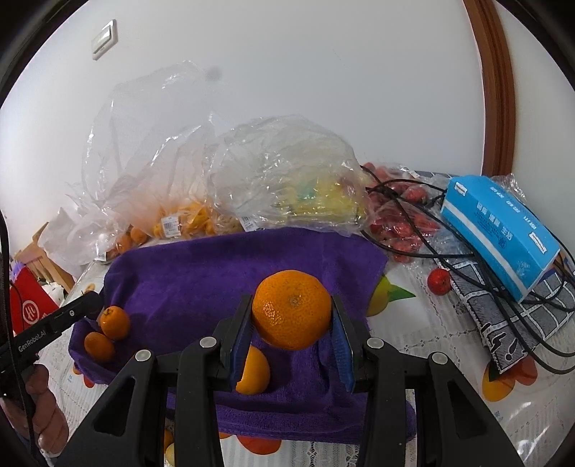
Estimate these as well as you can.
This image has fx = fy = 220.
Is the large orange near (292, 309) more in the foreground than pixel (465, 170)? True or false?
True.
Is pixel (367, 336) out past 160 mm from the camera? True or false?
False.
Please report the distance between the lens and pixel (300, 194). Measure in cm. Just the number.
23.7
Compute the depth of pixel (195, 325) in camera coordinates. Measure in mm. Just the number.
209
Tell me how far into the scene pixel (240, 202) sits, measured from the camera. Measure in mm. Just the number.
280
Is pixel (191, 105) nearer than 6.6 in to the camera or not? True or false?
False.
